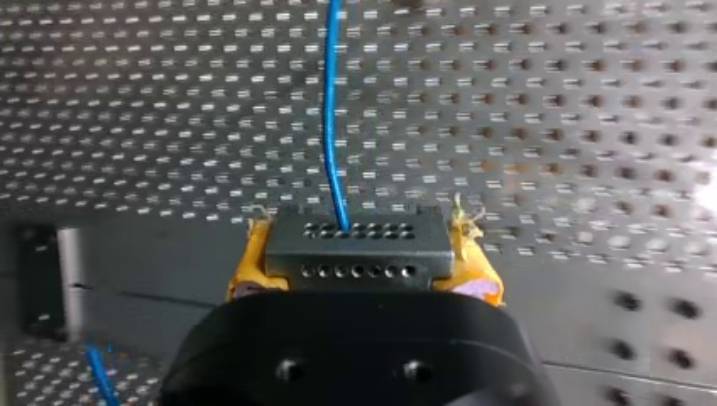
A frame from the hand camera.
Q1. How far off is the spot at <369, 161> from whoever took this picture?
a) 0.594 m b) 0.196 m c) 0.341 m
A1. c) 0.341 m

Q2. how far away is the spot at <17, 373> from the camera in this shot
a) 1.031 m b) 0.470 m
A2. b) 0.470 m

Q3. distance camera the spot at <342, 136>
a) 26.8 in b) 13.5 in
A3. b) 13.5 in

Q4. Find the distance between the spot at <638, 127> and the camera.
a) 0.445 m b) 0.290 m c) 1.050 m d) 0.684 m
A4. b) 0.290 m

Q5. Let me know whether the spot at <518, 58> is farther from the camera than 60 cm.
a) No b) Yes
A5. a) No

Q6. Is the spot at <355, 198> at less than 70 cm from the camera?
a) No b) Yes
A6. b) Yes

